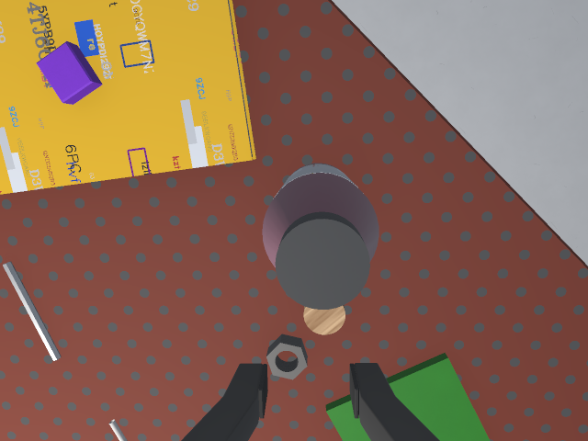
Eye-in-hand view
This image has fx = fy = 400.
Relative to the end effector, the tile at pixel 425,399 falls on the right.
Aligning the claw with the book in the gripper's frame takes 0.10 m left and 0.10 m up.
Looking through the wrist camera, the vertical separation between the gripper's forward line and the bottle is 0.05 m up.
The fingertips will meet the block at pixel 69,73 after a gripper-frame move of 0.14 m left, 0.12 m up and 0.12 m forward.
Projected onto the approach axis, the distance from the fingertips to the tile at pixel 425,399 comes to 0.14 m.
